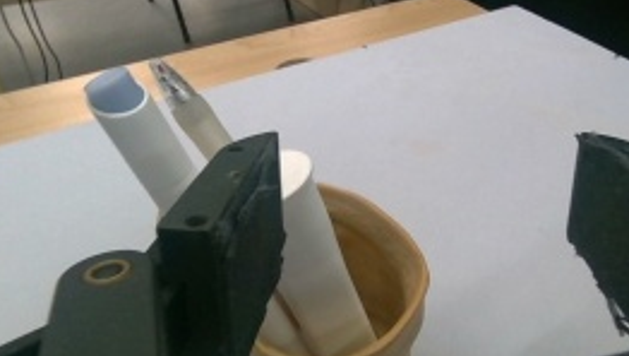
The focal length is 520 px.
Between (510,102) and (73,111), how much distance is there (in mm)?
329

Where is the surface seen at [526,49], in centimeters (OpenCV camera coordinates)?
(19.4, -11.7, 45.4)

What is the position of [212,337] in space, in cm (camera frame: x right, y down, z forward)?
(-1.4, 2.3, 7.6)

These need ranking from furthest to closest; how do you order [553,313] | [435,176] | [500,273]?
[435,176], [500,273], [553,313]

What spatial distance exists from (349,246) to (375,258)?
0.043ft

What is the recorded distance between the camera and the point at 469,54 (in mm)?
444

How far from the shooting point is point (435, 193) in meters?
0.308

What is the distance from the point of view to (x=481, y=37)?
0.473m

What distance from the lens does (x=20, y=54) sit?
1728 mm

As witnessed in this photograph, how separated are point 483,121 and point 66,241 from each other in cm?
27.3

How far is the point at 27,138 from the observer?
1.255ft

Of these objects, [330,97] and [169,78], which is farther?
[330,97]

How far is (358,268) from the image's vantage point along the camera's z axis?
20.6 cm

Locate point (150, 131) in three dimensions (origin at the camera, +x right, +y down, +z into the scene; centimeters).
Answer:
(-3.7, -1.1, 12.4)

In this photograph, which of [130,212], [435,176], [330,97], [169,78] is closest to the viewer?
[169,78]

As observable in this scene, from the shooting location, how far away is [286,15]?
2.120 metres

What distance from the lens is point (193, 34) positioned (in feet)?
6.456

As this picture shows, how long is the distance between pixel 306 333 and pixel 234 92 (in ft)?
0.861

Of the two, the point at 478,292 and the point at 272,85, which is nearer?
the point at 478,292

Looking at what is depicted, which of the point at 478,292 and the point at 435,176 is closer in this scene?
the point at 478,292

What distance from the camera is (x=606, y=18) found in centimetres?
95.8

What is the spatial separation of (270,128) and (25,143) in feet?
0.496

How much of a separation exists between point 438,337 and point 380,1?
1.812 metres
